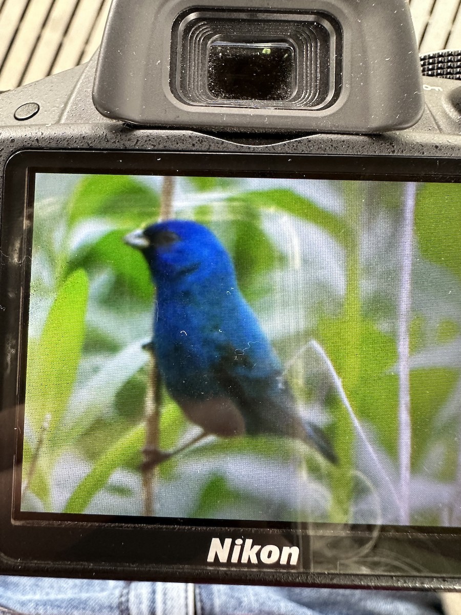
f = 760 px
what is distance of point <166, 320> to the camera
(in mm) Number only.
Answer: 96
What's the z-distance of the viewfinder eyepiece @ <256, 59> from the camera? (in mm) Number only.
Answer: 103
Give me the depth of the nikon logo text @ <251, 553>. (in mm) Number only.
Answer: 97
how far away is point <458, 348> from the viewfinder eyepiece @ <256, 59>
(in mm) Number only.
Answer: 47
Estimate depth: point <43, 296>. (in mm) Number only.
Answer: 98
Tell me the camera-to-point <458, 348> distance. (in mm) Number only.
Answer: 97
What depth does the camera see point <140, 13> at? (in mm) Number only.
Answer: 97
